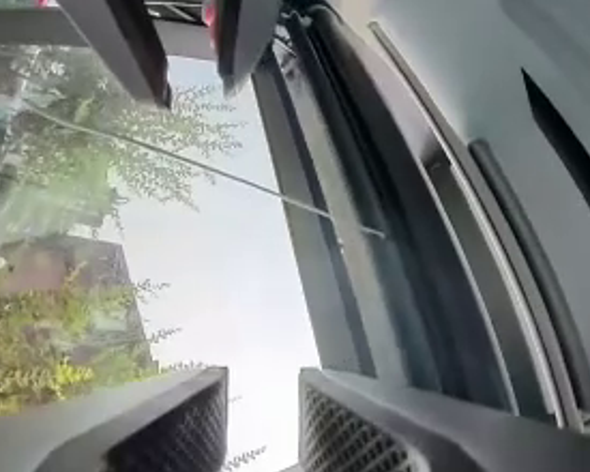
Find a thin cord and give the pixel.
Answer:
(219, 172)

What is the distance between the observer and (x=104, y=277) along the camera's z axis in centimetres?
22.8

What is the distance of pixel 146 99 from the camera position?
5.25 inches

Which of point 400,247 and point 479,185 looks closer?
point 400,247

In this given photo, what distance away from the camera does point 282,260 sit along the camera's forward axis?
299 millimetres

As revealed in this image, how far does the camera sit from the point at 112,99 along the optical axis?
0.30 metres

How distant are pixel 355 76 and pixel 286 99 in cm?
8.2

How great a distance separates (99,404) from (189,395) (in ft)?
0.08

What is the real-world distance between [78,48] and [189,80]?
15.1cm

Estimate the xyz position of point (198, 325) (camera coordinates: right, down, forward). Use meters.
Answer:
(-0.075, 0.071, 0.245)

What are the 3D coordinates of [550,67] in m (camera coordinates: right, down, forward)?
(0.834, -0.519, 0.833)

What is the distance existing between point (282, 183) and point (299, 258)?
84mm

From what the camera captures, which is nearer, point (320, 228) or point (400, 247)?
point (400, 247)

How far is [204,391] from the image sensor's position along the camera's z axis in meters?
0.09

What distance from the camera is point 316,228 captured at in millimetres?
297

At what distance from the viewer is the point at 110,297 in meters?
0.22

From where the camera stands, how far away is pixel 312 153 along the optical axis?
31.7 centimetres

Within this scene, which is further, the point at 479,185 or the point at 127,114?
the point at 479,185
